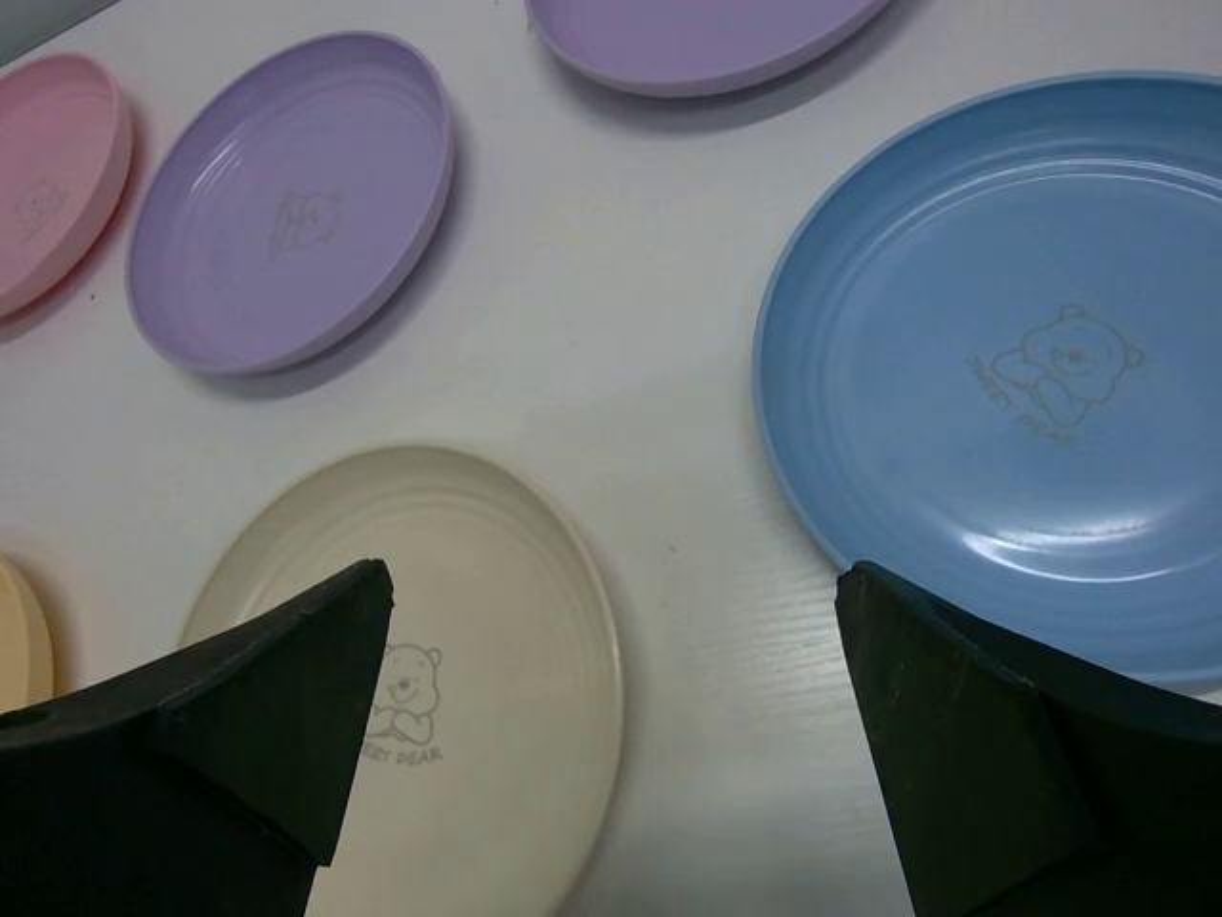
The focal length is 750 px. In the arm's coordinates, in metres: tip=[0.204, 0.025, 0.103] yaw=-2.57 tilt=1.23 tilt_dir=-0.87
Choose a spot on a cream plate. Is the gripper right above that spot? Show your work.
Cream plate: pixel (489, 759)
Where the gripper would land: (737, 646)
Offset right in the image ~ -0.090 m
Offset up in the image ~ -0.037 m
Image right, in the arm's axes = (cos(yaw), sin(yaw)) = (cos(-2.57), sin(-2.57)) = (-0.841, -0.541)
Image up, in the arm's axes = (-sin(yaw), cos(yaw)) = (0.541, -0.841)
Move = offset right * image right + offset up * image up = -0.090 * (-0.841, -0.541) + (-0.037) * (0.541, -0.841) = (0.056, 0.080) m
Target = tip + move = (0.204, 0.025) + (0.056, 0.080) = (0.260, 0.105) m
Distance to move = sqrt(0.056**2 + 0.080**2) = 0.098 m
Lined up (within 0.02 m)? 0.098 >= 0.02, so no
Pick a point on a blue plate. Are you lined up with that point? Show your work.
Blue plate: pixel (990, 329)
Where the gripper would land: (737, 646)
Offset right in the image ~ 0.094 m
Offset up in the image ~ 0.100 m
Image right, in the arm's axes = (cos(yaw), sin(yaw)) = (cos(-2.57), sin(-2.57)) = (-0.841, -0.541)
Image up, in the arm's axes = (-sin(yaw), cos(yaw)) = (0.541, -0.841)
Move = offset right * image right + offset up * image up = 0.094 * (-0.841, -0.541) + 0.100 * (0.541, -0.841) = (-0.025, -0.135) m
Target = tip + move = (0.204, 0.025) + (-0.025, -0.135) = (0.179, -0.110) m
Distance to move = sqrt((-0.025)**2 + (-0.135)**2) = 0.137 m
Lined up (within 0.02 m)? 0.137 >= 0.02, so no
